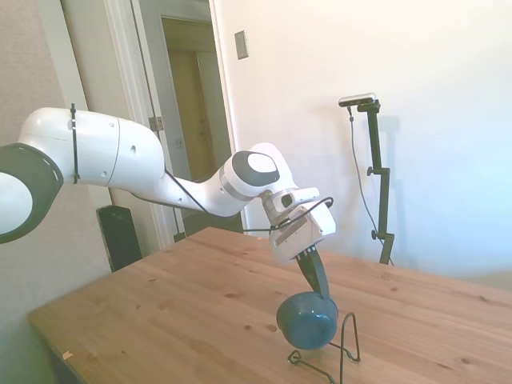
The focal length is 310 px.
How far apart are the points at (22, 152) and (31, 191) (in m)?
0.053
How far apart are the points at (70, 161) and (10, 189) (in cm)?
9.4
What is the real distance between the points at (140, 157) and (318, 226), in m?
0.321
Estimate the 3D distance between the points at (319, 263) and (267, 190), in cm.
18.0
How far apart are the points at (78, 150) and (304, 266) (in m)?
0.446
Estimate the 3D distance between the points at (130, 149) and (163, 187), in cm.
12.4
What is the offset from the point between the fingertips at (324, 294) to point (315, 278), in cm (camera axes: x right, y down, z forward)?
-1.7, -3.3, -0.2
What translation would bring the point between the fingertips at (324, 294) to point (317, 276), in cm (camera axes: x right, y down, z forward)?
-1.4, -3.6, -0.3
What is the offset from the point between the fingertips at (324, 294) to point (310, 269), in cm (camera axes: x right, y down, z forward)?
-2.5, -4.8, 0.7
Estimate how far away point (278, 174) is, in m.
0.640
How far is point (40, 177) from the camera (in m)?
0.367
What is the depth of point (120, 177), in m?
0.468
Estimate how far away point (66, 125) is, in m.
0.418
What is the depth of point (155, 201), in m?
0.591
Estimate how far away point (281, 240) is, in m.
0.684
